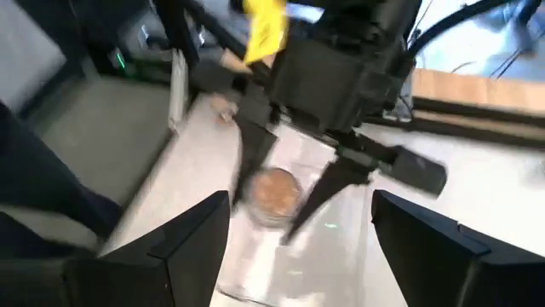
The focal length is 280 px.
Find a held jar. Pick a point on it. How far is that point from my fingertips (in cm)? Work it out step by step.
Where the fingertips would meet: at (304, 201), depth ~ 10.9 cm
Held jar: at (274, 195), depth ~ 19.0 cm
Forward = object depth - fingertip depth = 19.0 - 10.9 = 8.1 cm
Right of the fingertips ~ -1.3 cm
Down from the fingertips ~ 1.0 cm
Total distance = sqrt(forward**2 + right**2 + down**2) = sqrt(8.1**2 + (-1.3)**2 + 1.0**2) = 8.3 cm
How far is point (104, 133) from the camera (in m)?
1.694
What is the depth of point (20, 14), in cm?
156.2
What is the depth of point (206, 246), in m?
0.080
